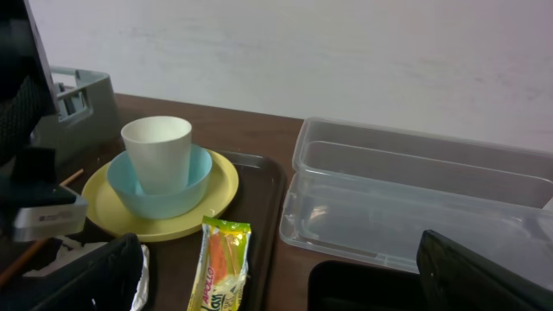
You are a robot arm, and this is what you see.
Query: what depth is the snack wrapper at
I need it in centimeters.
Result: 25 cm
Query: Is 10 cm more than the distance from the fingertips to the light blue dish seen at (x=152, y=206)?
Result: no
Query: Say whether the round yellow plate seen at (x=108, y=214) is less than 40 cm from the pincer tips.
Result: yes
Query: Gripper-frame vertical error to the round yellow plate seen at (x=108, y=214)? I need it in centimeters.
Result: down 12 cm
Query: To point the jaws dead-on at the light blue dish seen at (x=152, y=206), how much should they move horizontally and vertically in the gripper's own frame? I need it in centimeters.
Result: left 13 cm, down 11 cm
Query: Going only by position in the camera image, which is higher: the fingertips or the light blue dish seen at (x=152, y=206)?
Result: the light blue dish seen at (x=152, y=206)
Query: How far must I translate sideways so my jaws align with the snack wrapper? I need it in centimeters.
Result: left 5 cm
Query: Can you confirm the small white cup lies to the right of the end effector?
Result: no
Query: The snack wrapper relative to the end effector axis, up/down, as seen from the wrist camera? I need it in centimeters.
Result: down 13 cm
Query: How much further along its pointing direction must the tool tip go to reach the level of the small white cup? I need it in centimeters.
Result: 24 cm
